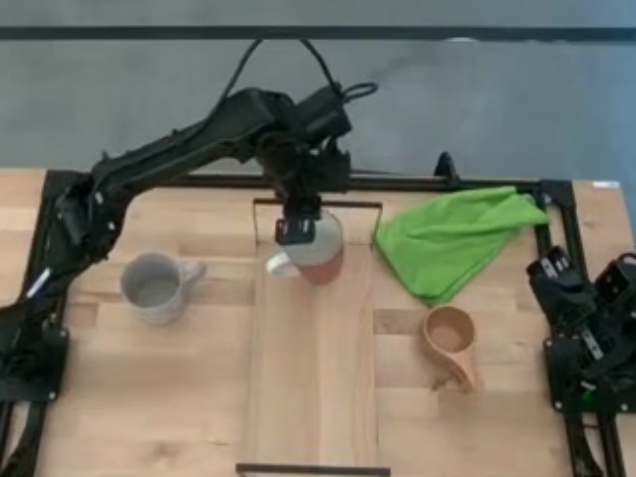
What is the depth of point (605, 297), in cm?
77.9
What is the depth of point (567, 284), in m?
0.778
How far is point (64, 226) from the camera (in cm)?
78.0
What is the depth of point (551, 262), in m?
0.850
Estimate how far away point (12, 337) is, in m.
0.906
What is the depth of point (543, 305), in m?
0.762
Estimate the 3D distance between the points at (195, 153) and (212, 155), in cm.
2.7
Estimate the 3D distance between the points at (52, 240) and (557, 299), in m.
0.636
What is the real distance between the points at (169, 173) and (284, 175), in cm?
16.6
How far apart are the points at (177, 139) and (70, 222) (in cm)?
16.8
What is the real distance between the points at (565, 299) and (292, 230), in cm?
36.1
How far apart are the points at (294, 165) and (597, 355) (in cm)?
44.2
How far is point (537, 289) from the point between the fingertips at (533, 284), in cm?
0.8
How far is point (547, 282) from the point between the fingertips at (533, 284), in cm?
2.3
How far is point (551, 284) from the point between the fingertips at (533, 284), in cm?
2.8
